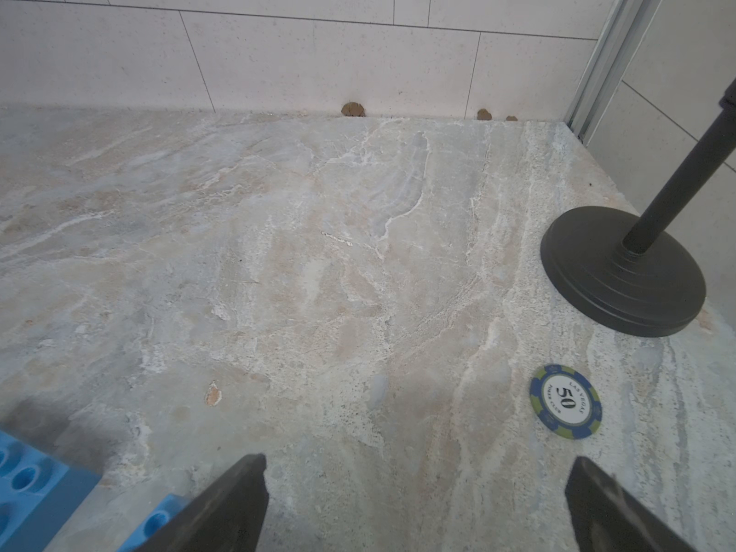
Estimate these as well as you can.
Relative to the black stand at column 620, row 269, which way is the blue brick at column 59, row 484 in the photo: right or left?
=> Left.
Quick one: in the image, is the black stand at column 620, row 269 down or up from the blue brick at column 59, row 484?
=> Up.
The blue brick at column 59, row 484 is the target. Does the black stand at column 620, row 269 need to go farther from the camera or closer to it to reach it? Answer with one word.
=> Closer.
